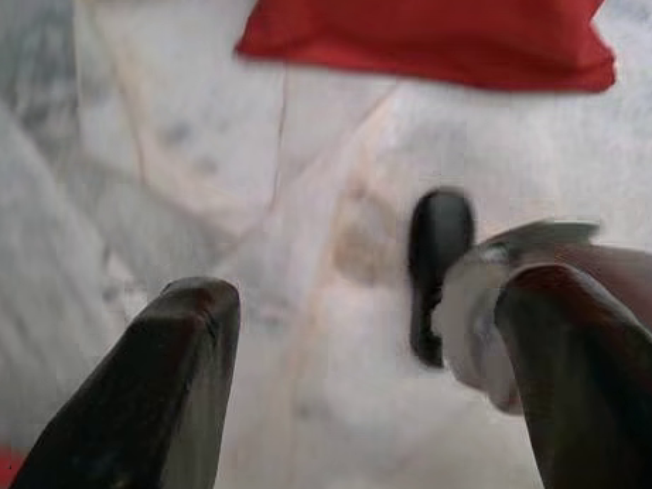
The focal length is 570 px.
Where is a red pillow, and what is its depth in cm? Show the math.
Location: (471, 4)
Opposite edges: (255, 8), (596, 8)
Size in pixels = 596 - 255 = 341 px
Real size: about 32.4 cm
Distance from the camera = focal length * real size / size in pixels = 570 * 32.4 / 341 = 54.2 cm
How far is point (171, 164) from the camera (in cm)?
64.9
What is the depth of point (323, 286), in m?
0.65
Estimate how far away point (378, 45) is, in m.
0.58
